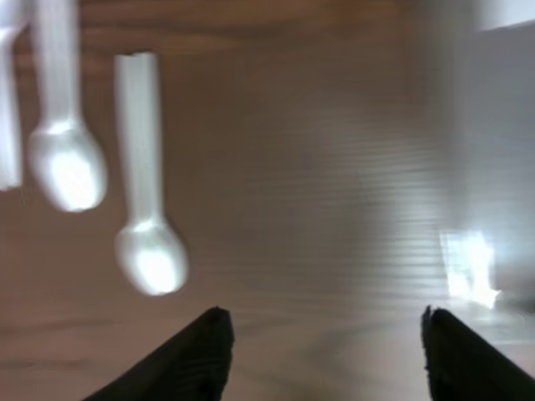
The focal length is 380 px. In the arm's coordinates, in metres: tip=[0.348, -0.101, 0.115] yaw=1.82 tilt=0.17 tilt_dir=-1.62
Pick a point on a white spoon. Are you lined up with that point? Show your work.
White spoon: pixel (68, 165)
Spot straight below the gripper: (359, 167)
Gap right in the picture ≈ -0.182 m
Gap up in the picture ≈ -0.010 m
Picture right, in the arm's axes = (cos(yaw), sin(yaw)) = (cos(1.82), sin(1.82)) = (-0.247, 0.969)
Picture up, in the arm's axes = (-sin(yaw), cos(yaw)) = (-0.969, -0.247)
Move = gap right × picture right + gap up × picture up = -0.182 × (-0.247, 0.969) + (-0.010) × (-0.969, -0.247) = (0.055, -0.174) m
New position = tip + move = (0.348, -0.101) + (0.055, -0.174) = (0.403, -0.275) m
Length of the move = √(0.055² + (-0.174)²) = 0.182 m
Lined up (within 0.02 m)? 0.182 ≥ 0.02, so no
